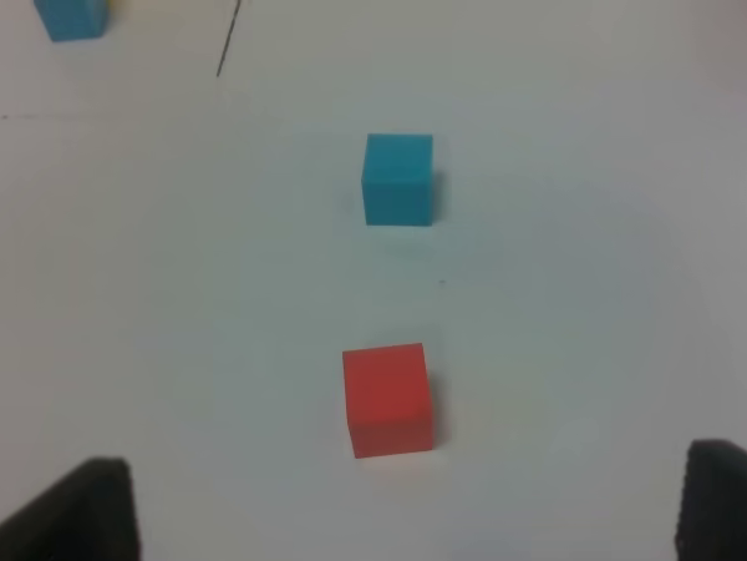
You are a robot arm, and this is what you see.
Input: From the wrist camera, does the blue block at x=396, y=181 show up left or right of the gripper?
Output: Right for the blue block at x=396, y=181.
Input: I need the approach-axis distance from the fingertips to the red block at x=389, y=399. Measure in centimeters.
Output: Approx. 21.1 cm.
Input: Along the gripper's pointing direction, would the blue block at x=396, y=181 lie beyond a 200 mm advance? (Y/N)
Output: Y
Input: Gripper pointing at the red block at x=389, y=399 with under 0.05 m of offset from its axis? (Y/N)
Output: N
